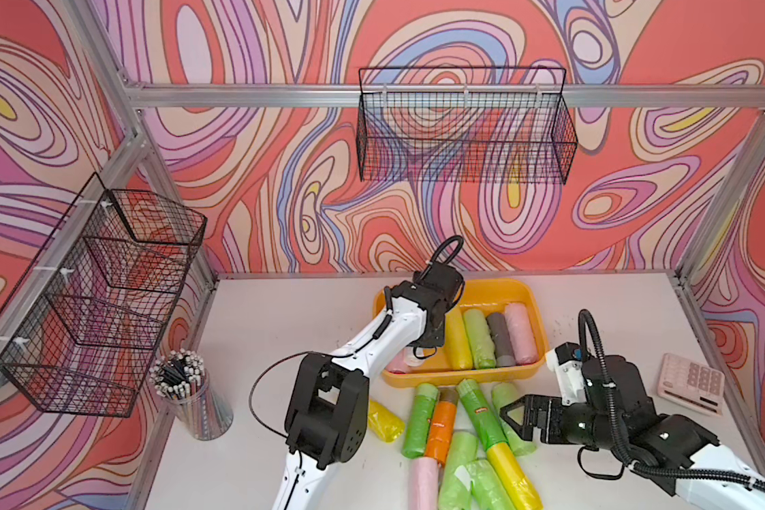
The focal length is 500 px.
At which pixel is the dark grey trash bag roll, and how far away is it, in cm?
(503, 348), 104.1 cm
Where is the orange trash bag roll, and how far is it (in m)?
(437, 446), 0.918 m
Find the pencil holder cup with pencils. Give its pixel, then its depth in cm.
(179, 376), 87.2 cm
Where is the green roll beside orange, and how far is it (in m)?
(422, 414), 0.948 m
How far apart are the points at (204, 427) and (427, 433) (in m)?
0.410
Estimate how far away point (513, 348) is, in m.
1.047
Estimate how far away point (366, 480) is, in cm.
92.0
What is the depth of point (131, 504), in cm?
91.6
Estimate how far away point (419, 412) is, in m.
0.955
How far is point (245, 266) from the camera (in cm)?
123.9
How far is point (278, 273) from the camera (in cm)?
125.0
